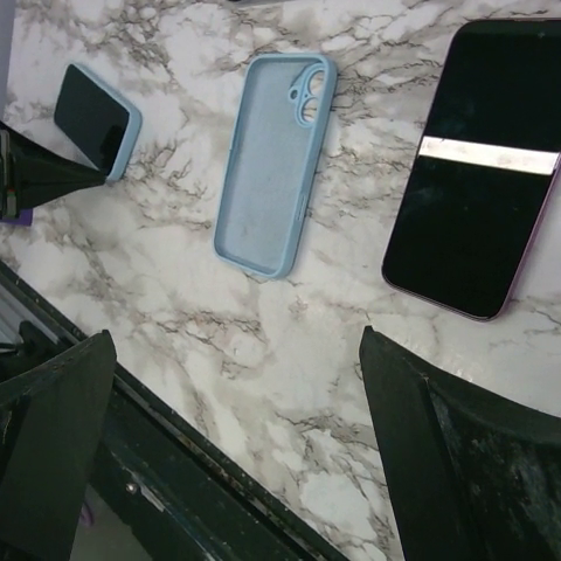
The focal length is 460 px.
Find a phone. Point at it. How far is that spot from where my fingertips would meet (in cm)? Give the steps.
Where the fingertips would meet: pixel (236, 343), depth ≈ 14.9 cm
Phone: pixel (518, 76), depth ≈ 21.9 cm
Ahead = object depth − fingertip depth = 21.9 − 14.9 = 7.0 cm
Right of the fingertips ≈ 13.3 cm
Down from the fingertips ≈ -11.9 cm
Total distance = √(ahead² + right² + down²) = √(7.0² + 13.3² + (-11.9)²) = 19.2 cm
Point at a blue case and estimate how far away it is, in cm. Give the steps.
Location: (279, 133)
Edges: (247, 270), (297, 54)
Size in pixels = √((297 − 247)² + (270 − 54)²) = 222 px
Real size ≈ 15.3 cm
Distance from the camera = focal length × real size / size in pixels = 460 × 15.3 / 222 = 31.7 cm
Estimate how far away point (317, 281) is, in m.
0.310
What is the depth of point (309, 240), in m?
0.313
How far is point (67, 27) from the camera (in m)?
0.517
